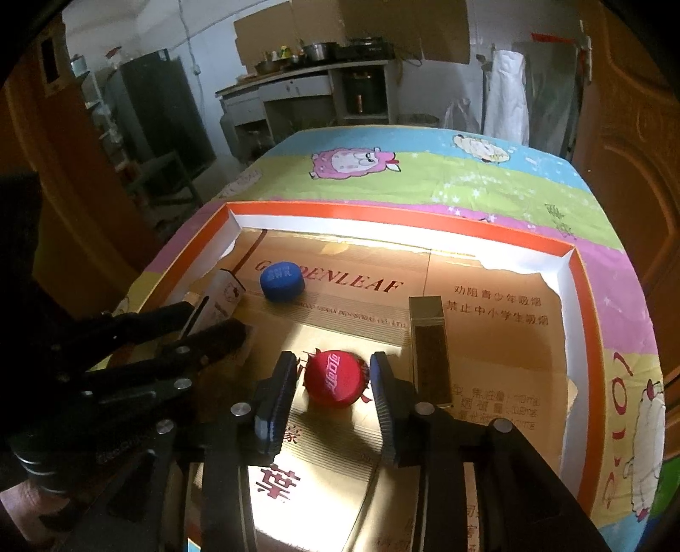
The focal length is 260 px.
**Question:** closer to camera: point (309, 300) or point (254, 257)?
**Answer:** Point (309, 300)

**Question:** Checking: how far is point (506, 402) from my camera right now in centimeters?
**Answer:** About 11 cm

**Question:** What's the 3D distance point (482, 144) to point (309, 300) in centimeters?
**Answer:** About 36 cm

